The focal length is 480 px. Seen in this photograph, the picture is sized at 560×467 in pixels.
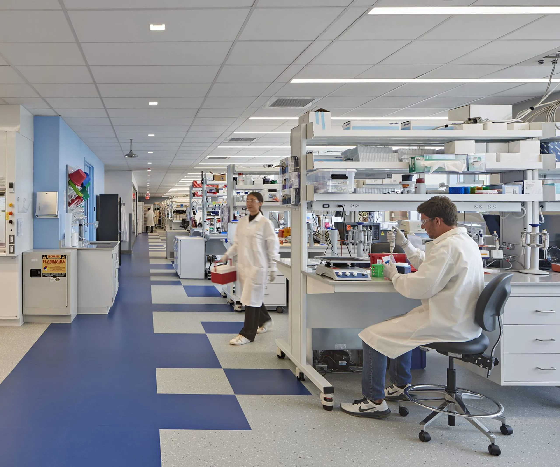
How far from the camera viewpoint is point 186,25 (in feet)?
12.2

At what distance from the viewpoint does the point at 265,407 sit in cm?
318

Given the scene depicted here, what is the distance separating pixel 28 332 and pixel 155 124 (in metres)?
3.80

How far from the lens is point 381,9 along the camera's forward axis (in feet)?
11.6

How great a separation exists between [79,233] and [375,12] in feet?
19.7

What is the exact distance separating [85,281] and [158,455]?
4.08 meters

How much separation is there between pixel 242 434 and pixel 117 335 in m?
2.73

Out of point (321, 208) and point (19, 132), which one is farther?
point (19, 132)

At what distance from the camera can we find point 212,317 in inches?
235

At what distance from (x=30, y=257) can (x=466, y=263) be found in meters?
4.99

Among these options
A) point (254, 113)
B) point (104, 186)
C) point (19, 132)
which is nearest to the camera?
point (19, 132)

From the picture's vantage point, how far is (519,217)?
3824 mm

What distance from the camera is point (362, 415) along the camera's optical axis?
305cm

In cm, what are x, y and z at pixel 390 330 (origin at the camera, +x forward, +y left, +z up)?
(291, -67, -58)

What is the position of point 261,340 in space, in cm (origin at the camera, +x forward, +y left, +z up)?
(485, 18, -108)

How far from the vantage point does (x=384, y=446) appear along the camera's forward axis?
2.67 m

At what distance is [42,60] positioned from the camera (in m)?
4.51

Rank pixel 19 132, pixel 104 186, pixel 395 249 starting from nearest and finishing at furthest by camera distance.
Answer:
1. pixel 395 249
2. pixel 19 132
3. pixel 104 186

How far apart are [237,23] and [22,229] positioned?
12.3 feet

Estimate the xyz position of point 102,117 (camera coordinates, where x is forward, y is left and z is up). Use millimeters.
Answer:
(7086, 2610, 1707)

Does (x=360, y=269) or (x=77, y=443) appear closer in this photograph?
(x=77, y=443)

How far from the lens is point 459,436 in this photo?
281 centimetres

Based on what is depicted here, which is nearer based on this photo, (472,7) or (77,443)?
(77,443)
